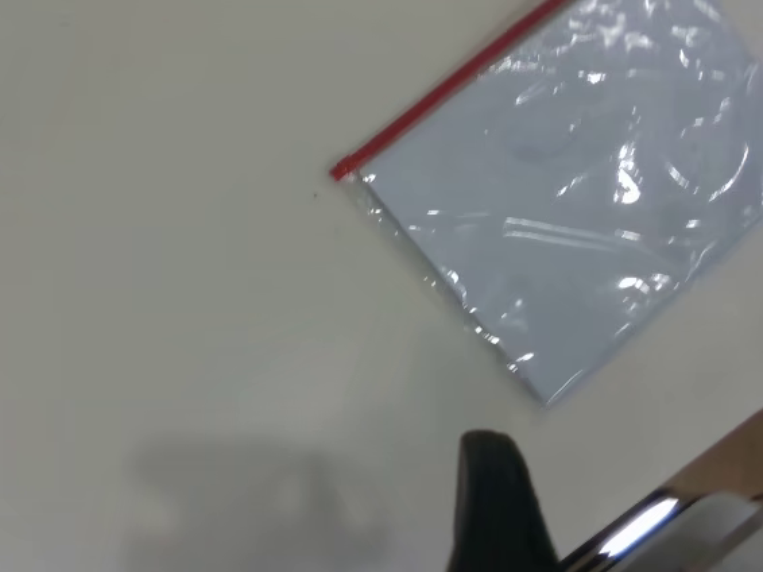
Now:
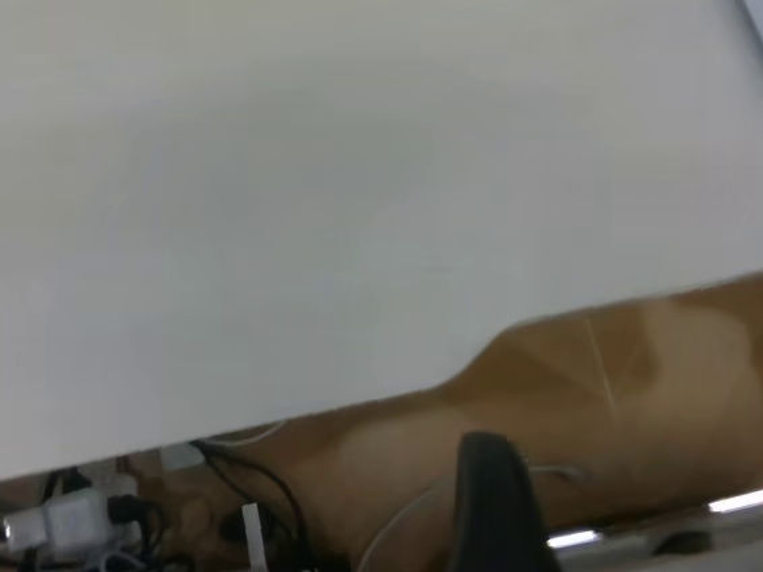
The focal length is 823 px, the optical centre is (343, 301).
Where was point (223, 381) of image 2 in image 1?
out of view
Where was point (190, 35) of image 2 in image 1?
[83, 554]
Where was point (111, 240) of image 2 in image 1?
out of view
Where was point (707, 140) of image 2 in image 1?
hidden
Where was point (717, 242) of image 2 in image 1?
hidden
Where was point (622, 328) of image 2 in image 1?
hidden
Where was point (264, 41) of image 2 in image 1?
[145, 531]
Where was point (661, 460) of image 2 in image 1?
hidden
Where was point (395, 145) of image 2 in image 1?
out of view
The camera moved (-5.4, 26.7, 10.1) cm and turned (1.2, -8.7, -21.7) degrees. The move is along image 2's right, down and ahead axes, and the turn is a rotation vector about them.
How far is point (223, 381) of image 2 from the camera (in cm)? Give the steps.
Same point in image 1: out of view, so can't triangulate
Estimated depth ≈ 42.8 cm
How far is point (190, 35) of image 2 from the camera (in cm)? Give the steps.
Same point in image 1: (83, 554)
Lens distortion: small
With the camera's turn undone = (83, 554) rotated by (-1.2, 8.7, 21.7) degrees = (137, 474)
Shift in y = 474 - 35 = 439 px
Pixels from centre = 474 - 301 = 173 px
Depth = (focal length · move down - pixels from centre · move ahead) / shift = (823 · 26.7 - 173 · 10.1) / 439 = (21974.1 - 1747.3) / 439 = 20226.8 / 439 = 46.1 cm
